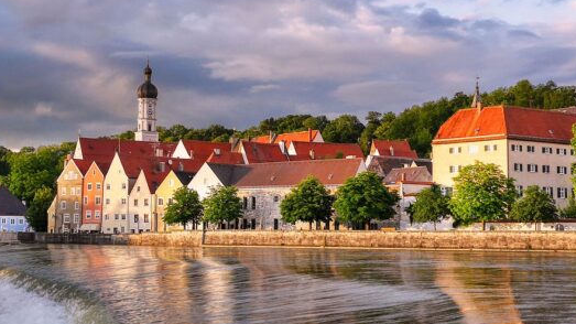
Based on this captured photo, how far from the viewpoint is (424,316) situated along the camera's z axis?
64.6 feet

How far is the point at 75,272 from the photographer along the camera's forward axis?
44871 millimetres

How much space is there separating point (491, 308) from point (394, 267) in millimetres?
23764

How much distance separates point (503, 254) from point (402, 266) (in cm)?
2005

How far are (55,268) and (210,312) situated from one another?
29.7 m

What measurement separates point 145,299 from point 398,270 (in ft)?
53.6

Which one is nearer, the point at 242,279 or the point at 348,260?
the point at 242,279

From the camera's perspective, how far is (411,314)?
20.3 meters

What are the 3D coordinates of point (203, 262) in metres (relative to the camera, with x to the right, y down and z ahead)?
(-5.53, 6.52, 56.18)

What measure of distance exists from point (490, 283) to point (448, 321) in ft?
42.3

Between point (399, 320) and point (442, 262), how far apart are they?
103 feet

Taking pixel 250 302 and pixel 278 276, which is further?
pixel 278 276

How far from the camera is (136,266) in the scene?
52.3 m

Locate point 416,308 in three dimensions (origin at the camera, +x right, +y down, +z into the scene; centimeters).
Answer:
(319, 363, 2189)

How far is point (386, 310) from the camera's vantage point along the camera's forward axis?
71.1ft

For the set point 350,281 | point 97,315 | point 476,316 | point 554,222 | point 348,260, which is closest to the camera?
point 476,316

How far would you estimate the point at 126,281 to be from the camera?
124ft

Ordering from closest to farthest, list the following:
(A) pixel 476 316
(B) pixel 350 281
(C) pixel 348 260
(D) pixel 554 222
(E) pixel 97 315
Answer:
(A) pixel 476 316
(E) pixel 97 315
(B) pixel 350 281
(C) pixel 348 260
(D) pixel 554 222

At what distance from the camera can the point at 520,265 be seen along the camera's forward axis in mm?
46135

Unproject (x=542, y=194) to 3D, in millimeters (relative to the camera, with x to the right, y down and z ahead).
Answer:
(22324, 2828, 77481)

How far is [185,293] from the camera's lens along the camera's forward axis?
30.2 meters

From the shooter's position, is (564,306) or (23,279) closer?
(564,306)

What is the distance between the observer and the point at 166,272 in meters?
44.0
